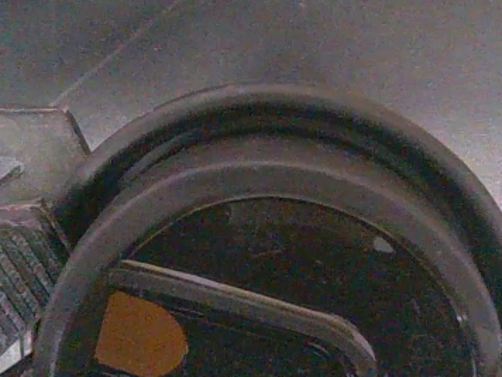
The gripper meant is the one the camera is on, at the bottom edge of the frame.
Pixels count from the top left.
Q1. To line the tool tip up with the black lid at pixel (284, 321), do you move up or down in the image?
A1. Up in the wrist-cam view.

